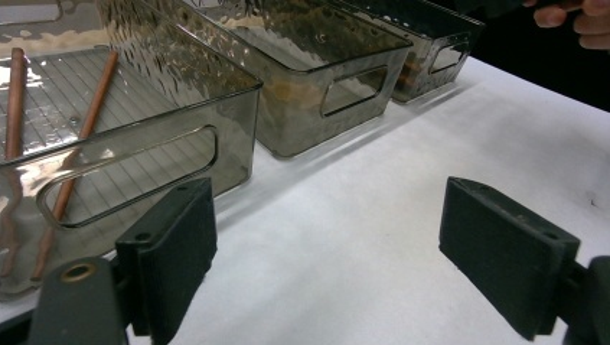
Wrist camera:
Please determine whether the spot at pixel (x=95, y=205) is closer to the camera than the spot at pixel (x=515, y=220). -> No.
What distance separates the spot at pixel (x=290, y=123) from the camera? -> Around 229 millimetres.
the depth at the spot at pixel (x=59, y=48)? -> Around 314 millimetres.
the depth at the spot at pixel (x=110, y=83)? -> Around 283 millimetres.
distance from the spot at pixel (x=110, y=83) to the spot at pixel (x=253, y=322)? -> Around 252 millimetres.
From the camera, how far is the spot at pixel (x=253, y=322)? -> Around 157 millimetres.
